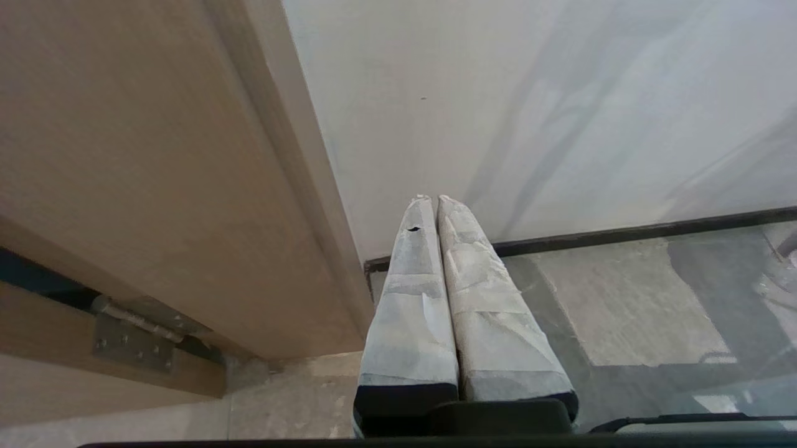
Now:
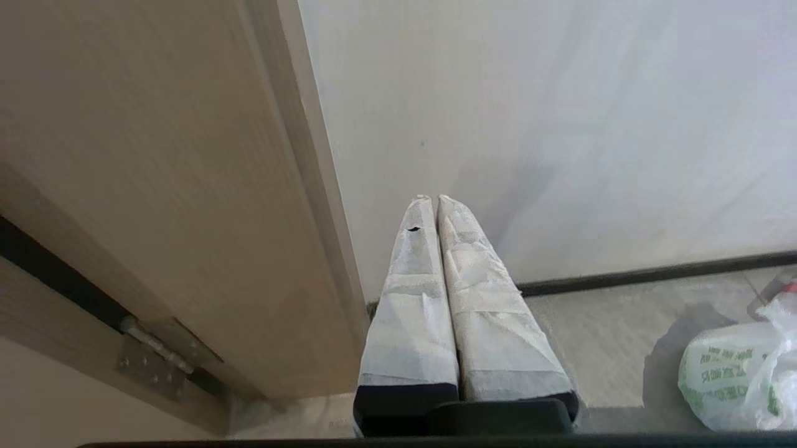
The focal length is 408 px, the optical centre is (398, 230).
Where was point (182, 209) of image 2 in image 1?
[133, 196]
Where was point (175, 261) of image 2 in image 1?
[139, 248]
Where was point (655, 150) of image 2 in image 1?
[694, 100]
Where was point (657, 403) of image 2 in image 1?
[660, 361]
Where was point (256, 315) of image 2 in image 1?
[242, 293]
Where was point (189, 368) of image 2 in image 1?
[178, 337]
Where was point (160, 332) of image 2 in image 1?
[139, 308]
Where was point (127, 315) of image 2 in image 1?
[98, 295]
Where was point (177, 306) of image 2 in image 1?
[151, 288]
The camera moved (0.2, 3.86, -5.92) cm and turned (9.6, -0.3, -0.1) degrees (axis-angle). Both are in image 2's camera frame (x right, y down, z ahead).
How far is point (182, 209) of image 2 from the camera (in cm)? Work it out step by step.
Match in image 1: (133, 196)
Lens distortion: small
With the camera's turn undone = (133, 196) rotated by (-9.6, 0.3, 0.1) degrees = (136, 264)
Disparity in y = 264 − 209 = 55 px
Pixels from centre = 264 − 230 = 34 px
Depth = (focal length × move down − pixels from centre × move ahead) ÷ disparity = (408 × 3.86 − 34 × (-5.92)) ÷ 55 = (1574.88 − (-201.28)) ÷ 55 = 1776.16 ÷ 55 = 32.3 cm
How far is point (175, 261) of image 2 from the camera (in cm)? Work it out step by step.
Match in image 1: (139, 248)
Lens distortion: small
With the camera's turn undone = (139, 248) rotated by (-9.6, 0.3, 0.1) degrees = (136, 317)
Disparity in y = 317 − 261 = 56 px
Pixels from centre = 317 − 230 = 87 px
Depth = (focal length × move down − pixels from centre × move ahead) ÷ disparity = (408 × 3.86 − 87 × (-5.92)) ÷ 56 = (1574.88 − (-515.04)) ÷ 56 = 2089.92 ÷ 56 = 37.3 cm
